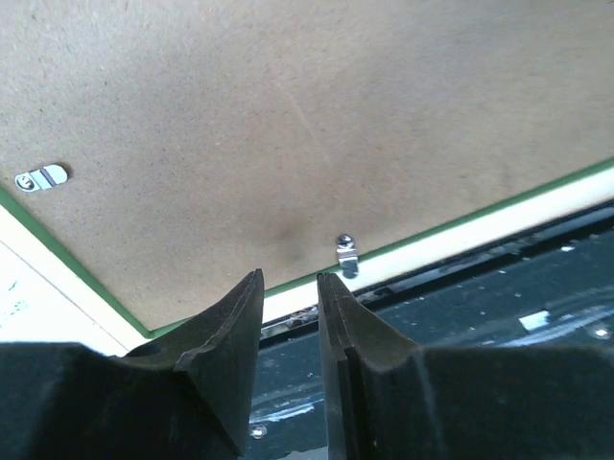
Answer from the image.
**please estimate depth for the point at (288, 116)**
13.5 cm.

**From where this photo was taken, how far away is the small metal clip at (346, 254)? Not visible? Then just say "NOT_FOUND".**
16.7 cm.

